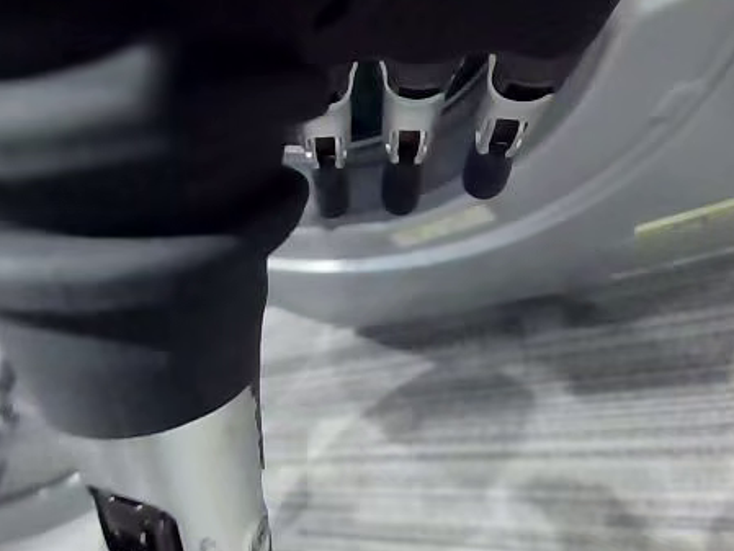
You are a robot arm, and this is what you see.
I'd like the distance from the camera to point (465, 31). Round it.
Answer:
~7 cm
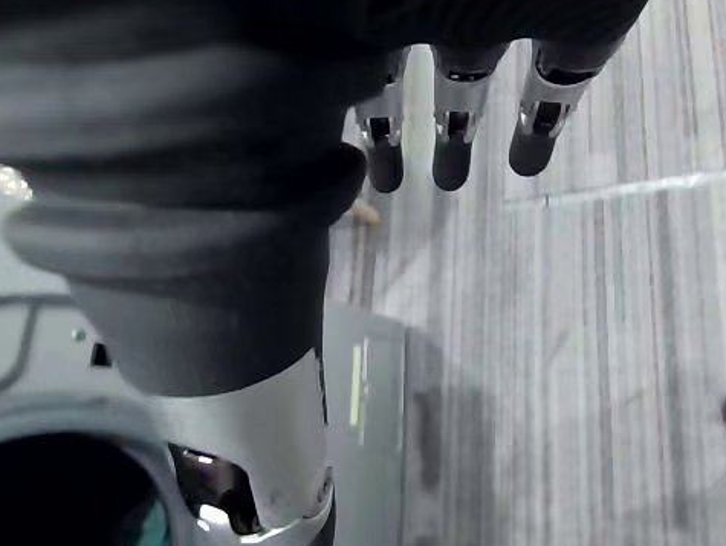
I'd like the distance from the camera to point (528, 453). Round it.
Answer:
~58 cm
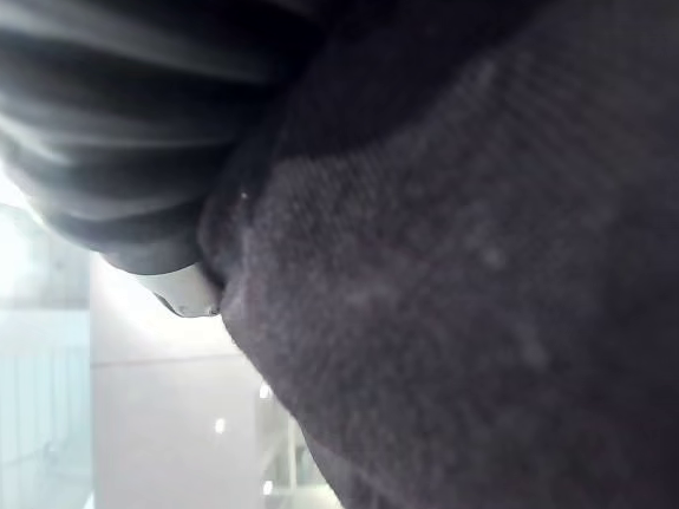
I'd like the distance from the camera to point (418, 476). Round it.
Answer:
~6 cm
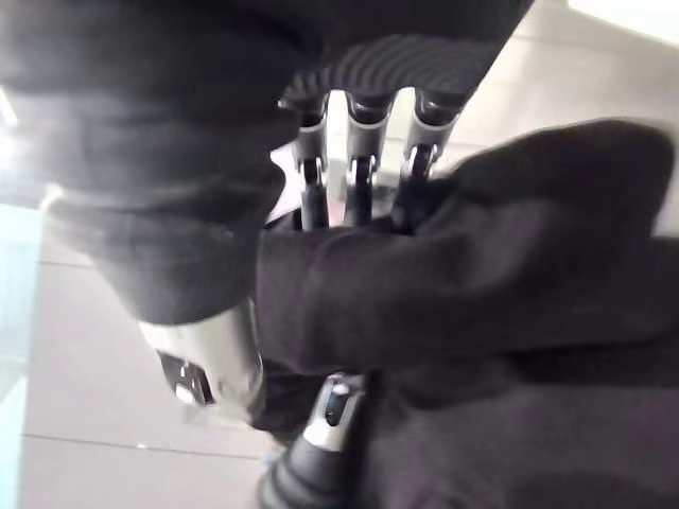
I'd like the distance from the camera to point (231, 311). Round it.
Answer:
~6 cm
